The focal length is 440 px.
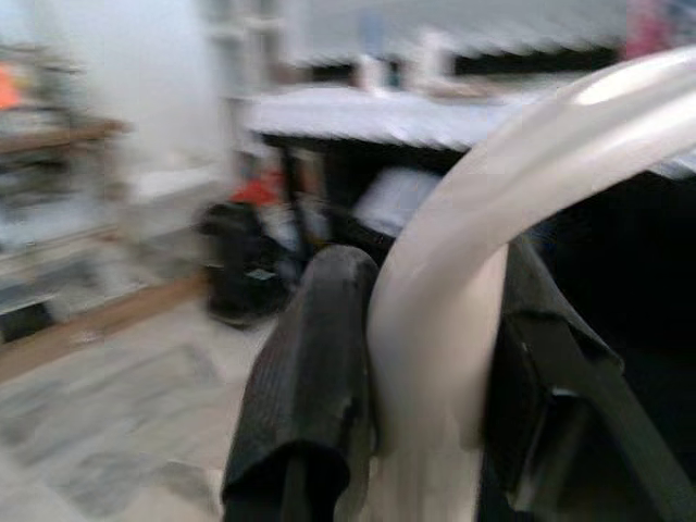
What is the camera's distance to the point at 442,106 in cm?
97.6

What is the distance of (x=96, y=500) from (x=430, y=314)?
3.772 ft

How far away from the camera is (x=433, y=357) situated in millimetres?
64

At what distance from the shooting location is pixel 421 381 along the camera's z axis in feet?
0.215

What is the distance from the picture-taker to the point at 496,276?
6.4cm

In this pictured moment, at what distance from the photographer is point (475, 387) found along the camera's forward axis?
0.219ft

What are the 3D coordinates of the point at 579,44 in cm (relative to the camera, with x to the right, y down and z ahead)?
(51.7, -47.1, 97.5)

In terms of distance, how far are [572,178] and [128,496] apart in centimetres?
113.3

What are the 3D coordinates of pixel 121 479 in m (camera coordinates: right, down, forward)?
(-0.502, 0.497, 0.976)

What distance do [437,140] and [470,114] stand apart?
96 millimetres

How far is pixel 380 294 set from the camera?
67mm

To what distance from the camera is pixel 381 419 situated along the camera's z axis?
0.070 metres

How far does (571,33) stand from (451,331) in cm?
115.3

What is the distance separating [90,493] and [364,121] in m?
1.059

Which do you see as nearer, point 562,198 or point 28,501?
point 562,198

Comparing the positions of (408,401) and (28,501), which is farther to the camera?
(28,501)

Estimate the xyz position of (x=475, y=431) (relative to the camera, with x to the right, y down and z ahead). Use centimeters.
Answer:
(2.1, 2.8, 7.1)

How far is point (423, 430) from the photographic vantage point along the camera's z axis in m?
0.070

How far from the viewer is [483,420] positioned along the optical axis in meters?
0.070

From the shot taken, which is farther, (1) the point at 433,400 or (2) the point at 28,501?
(2) the point at 28,501

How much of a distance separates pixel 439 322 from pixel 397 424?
0.064 feet
